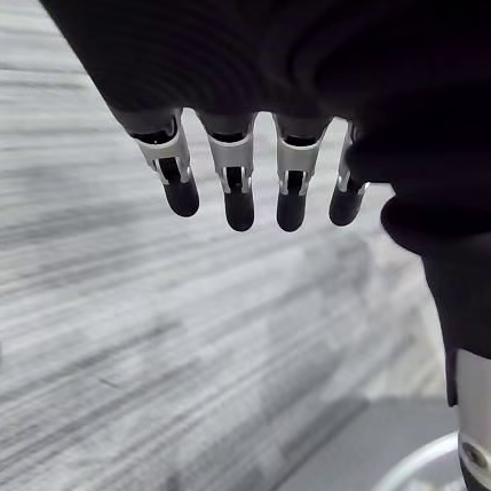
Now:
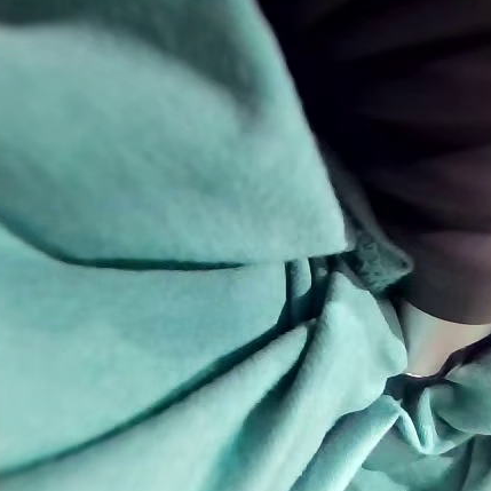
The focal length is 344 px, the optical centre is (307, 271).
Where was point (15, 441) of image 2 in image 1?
out of view
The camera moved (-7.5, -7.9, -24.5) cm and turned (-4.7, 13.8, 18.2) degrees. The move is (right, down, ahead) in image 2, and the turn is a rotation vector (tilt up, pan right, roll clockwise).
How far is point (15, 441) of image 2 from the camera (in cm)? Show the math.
Same point in image 1: out of view, so can't triangulate
Depth ≈ 4.4 cm
